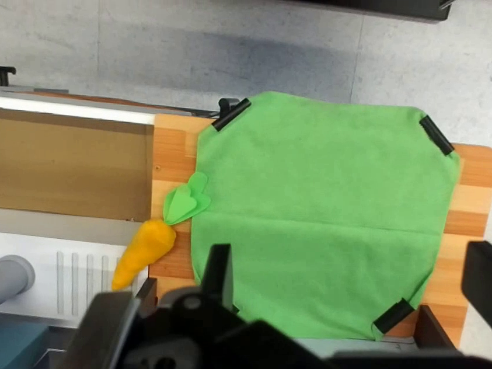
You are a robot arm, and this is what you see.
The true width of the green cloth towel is 277 mm.
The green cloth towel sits 499 mm from the camera.
